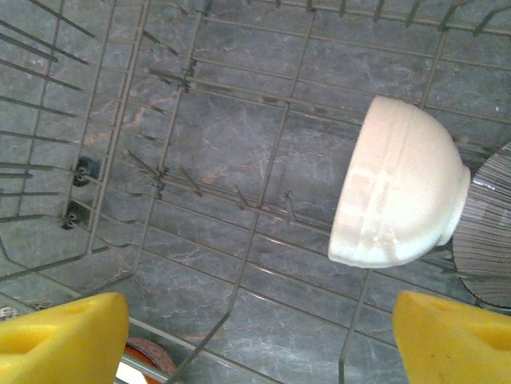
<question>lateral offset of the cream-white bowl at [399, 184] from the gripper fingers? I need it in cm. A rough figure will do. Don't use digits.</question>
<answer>seven centimetres to the right</answer>
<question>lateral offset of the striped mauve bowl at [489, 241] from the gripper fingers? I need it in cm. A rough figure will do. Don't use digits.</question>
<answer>seventeen centimetres to the right</answer>
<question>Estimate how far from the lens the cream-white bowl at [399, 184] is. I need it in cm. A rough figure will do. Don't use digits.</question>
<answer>sixteen centimetres</answer>
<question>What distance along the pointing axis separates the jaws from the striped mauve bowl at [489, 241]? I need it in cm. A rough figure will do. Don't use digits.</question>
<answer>twelve centimetres</answer>
